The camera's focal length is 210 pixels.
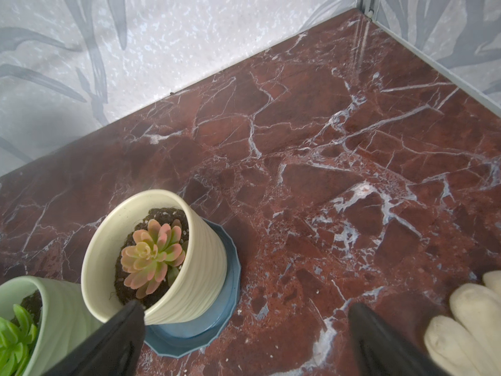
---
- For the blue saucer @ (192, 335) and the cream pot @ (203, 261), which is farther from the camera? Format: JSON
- {"answer": "blue saucer"}
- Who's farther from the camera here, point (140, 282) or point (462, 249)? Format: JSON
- {"answer": "point (462, 249)"}
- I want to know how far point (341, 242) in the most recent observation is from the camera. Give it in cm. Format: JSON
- {"answer_cm": 23.2}
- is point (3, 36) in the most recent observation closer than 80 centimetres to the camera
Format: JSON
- {"answer": true}
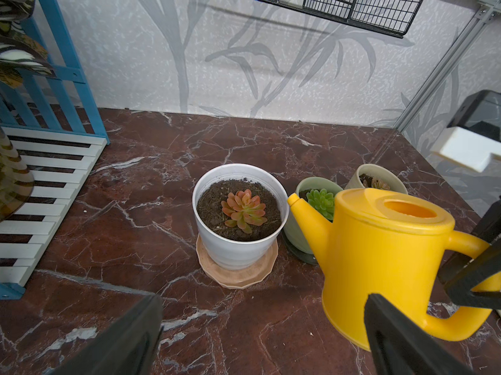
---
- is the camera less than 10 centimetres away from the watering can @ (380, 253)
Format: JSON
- {"answer": false}
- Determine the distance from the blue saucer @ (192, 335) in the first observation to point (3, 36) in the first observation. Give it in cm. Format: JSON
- {"answer_cm": 50.7}
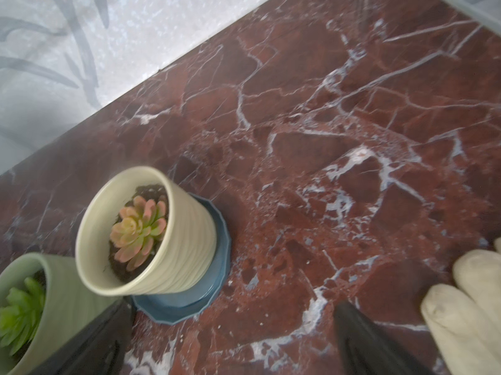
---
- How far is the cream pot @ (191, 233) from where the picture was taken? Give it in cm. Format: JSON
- {"answer_cm": 18.1}
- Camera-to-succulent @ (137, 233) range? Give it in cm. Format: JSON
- {"answer_cm": 17.4}
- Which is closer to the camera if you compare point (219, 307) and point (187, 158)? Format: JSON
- {"answer": "point (219, 307)"}
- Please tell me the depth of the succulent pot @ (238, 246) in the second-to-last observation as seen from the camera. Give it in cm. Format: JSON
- {"answer_cm": 24.4}
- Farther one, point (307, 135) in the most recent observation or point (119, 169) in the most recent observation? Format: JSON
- {"answer": "point (119, 169) in the most recent observation"}
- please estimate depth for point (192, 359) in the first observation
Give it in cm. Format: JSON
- {"answer_cm": 21.4}
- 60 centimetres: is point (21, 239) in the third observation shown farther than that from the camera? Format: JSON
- {"answer": false}
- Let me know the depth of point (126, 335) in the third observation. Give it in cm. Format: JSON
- {"answer_cm": 8.4}
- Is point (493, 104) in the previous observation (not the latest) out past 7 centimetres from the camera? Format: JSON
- {"answer": true}
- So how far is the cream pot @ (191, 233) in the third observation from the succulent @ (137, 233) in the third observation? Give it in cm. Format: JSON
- {"answer_cm": 4.6}
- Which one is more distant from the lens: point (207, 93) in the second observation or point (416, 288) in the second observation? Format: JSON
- {"answer": "point (207, 93) in the second observation"}
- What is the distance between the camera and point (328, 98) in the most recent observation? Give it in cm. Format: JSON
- {"answer_cm": 27.7}
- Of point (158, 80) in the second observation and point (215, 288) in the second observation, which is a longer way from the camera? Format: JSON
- {"answer": "point (158, 80) in the second observation"}
